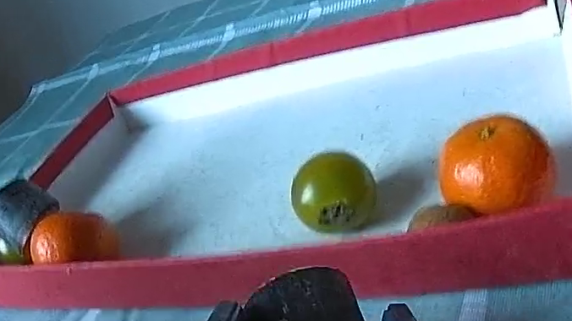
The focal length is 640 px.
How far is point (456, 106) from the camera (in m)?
0.313
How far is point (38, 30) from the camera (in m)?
0.977
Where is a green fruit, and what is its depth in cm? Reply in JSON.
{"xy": [333, 193], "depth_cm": 24.9}
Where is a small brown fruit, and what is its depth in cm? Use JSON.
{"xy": [442, 218], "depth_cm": 21.0}
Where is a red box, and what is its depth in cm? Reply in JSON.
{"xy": [206, 283], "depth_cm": 24.1}
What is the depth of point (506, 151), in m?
0.214
